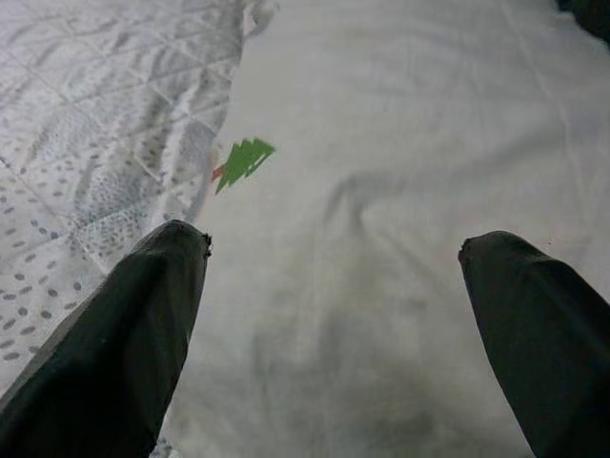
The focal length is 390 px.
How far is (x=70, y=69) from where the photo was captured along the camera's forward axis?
525 millimetres

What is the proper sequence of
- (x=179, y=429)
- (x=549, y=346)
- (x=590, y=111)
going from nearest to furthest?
(x=549, y=346) < (x=590, y=111) < (x=179, y=429)

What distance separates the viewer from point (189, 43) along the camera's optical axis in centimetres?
61.2

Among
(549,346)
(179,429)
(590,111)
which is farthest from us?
(179,429)

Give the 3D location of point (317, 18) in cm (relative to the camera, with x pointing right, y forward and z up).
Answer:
(0.9, 29.5, 15.8)

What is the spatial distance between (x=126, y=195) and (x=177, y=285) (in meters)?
0.332

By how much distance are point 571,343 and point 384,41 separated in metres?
0.224

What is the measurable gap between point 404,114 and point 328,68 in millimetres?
72

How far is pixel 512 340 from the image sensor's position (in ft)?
0.262

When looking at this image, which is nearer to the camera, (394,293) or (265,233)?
(394,293)

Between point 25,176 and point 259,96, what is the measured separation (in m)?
0.269

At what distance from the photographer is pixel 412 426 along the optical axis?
169 mm

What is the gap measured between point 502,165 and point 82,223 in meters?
0.334

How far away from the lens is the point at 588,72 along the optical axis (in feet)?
0.673

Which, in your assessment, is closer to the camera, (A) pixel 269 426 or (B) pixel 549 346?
(B) pixel 549 346

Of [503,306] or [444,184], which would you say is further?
[444,184]

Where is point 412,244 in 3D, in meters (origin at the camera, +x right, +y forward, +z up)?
(0.045, 0.166, -0.008)

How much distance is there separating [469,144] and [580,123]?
50 mm

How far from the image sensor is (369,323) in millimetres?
162

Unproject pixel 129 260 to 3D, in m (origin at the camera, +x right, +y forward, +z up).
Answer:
(-0.034, 0.074, -0.006)

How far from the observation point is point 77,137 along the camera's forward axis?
42.6 cm

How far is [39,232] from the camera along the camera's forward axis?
0.332 meters

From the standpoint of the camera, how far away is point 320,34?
27.5cm
